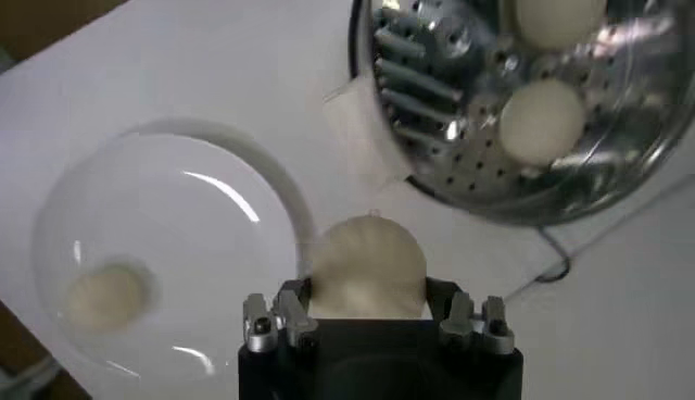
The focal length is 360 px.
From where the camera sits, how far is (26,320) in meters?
0.451

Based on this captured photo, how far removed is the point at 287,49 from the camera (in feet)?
1.455

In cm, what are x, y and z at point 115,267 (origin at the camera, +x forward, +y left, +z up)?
(45.4, 30.4, -8.5)

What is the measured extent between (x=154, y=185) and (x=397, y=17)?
34.5 cm

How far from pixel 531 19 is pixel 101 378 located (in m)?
0.662

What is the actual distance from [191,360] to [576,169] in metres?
0.526

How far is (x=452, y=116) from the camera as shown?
339mm

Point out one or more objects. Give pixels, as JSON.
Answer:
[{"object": "held baozi", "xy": [366, 266]}]

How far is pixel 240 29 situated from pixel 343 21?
0.420ft

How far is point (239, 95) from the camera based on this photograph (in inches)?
17.47

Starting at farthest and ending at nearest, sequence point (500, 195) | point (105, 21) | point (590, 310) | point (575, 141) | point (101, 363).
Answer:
point (590, 310)
point (101, 363)
point (105, 21)
point (500, 195)
point (575, 141)

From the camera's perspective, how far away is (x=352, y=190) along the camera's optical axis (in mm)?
484

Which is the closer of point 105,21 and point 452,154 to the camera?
point 452,154

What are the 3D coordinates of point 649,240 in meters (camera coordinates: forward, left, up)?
(0.564, -0.478, -0.063)

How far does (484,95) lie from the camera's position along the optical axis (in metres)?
0.339

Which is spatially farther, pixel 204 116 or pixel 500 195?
pixel 204 116

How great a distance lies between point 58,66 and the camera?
1.348 ft

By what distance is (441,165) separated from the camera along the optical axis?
345 millimetres
